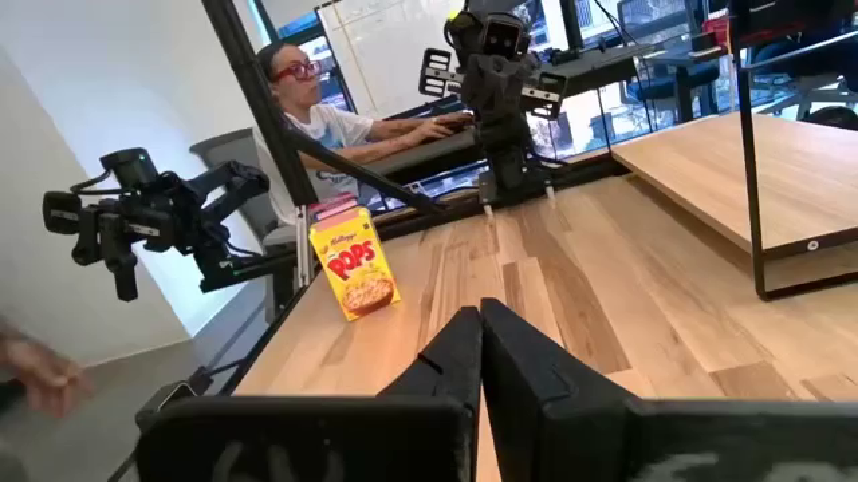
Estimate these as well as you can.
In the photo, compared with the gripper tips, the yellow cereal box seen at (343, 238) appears higher.
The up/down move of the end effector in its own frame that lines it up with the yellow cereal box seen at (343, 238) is 12.3 cm down.
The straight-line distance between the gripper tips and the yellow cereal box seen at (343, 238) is 42.6 cm.
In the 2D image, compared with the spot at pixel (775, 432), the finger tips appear higher.
